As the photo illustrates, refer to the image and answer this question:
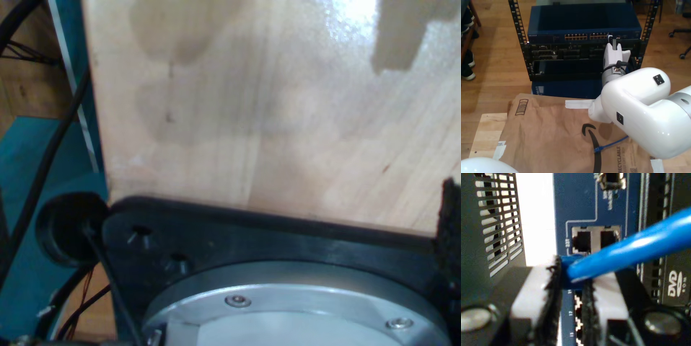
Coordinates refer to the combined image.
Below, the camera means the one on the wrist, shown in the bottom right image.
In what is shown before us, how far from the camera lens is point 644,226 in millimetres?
106

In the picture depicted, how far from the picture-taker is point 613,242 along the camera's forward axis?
0.385ft

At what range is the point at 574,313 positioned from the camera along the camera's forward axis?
131 millimetres

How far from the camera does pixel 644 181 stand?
0.337ft

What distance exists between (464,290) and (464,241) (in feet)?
0.215

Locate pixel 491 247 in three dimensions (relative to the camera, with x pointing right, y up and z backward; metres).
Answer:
(-0.146, 0.018, -0.369)

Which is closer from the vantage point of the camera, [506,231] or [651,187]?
[651,187]

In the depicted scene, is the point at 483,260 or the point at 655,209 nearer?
the point at 655,209

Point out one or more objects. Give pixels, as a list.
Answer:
- cable [633,250]

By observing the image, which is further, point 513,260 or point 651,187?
point 513,260

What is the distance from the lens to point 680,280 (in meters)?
0.110

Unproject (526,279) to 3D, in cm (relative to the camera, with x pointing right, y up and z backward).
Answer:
(-1.9, -0.8, -8.1)

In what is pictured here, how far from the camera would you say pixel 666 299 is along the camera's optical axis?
0.373 ft

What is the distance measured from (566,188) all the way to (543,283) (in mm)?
54

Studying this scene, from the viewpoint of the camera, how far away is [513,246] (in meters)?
0.468

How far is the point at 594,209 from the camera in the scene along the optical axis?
11.3 centimetres

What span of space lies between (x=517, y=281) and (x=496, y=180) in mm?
362

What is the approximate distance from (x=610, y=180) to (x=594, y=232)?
1.05 inches
